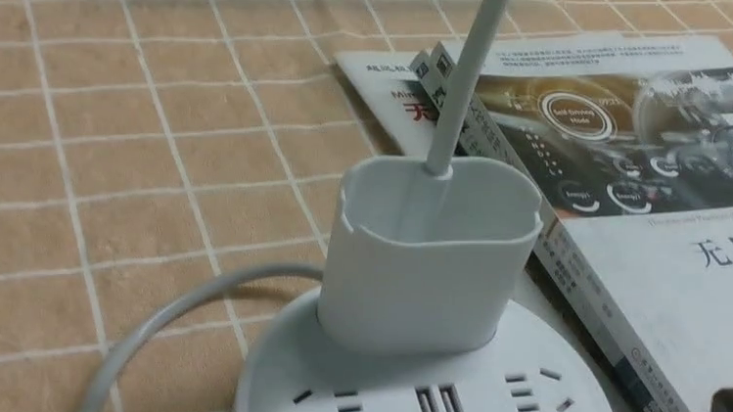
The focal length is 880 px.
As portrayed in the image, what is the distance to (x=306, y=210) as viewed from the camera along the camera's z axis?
411 millimetres

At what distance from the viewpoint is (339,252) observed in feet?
0.958

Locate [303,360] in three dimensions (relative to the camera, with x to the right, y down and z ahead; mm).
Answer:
(-21, 53, 306)

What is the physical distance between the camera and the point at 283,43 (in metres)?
0.512

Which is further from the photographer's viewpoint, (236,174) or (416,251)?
(236,174)

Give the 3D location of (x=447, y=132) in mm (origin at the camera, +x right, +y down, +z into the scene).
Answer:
(27, -24, 292)

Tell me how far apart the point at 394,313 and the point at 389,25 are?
0.291 metres

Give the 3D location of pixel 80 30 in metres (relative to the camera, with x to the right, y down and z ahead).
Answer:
(-0.150, -0.092, 0.487)

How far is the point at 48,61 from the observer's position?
46.4cm

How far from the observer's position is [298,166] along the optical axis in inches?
17.08

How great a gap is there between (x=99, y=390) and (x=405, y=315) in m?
0.110

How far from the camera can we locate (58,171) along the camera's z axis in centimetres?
40.3

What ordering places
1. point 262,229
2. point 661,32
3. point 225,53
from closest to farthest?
1. point 262,229
2. point 225,53
3. point 661,32

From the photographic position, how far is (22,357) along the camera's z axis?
12.92 inches

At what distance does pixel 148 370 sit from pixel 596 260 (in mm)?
187

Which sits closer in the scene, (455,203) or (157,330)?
(455,203)

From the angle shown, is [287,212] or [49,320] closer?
[49,320]

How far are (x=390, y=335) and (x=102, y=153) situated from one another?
0.185 meters

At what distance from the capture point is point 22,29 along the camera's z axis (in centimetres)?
47.8

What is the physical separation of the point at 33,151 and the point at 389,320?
202 millimetres

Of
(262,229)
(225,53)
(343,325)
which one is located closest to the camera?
(343,325)

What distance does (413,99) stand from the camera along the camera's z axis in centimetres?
48.1

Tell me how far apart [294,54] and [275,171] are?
0.341 feet
